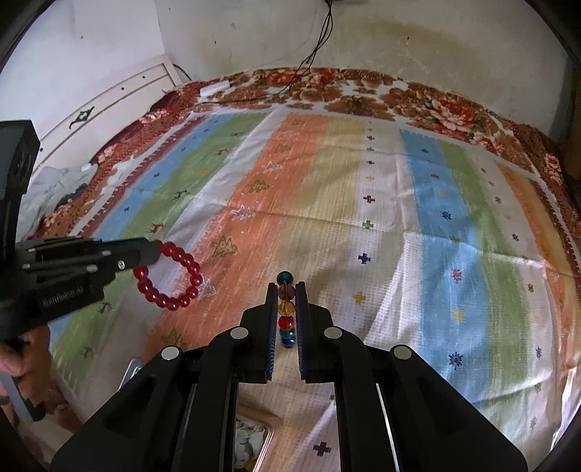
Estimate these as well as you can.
The spot at pixel 467,160 — depth? Answer: 428 mm
Do you think the spot at pixel 401,272 or the spot at pixel 256,376 is closer to the camera? Answer: the spot at pixel 256,376
Let me know the depth of the spot at pixel 284,81. Answer: 757 mm
Please verify whether the lens is less than 110 mm from the spot at pixel 273,325. Return a boolean. Answer: true
What's the distance to the spot at pixel 290,192 from the camera position? Answer: 369 mm
Depth to the spot at pixel 256,272, please. Answer: 279 mm
Now find how far the spot at pixel 284,81 is from the spot at pixel 256,376. Answer: 981 mm
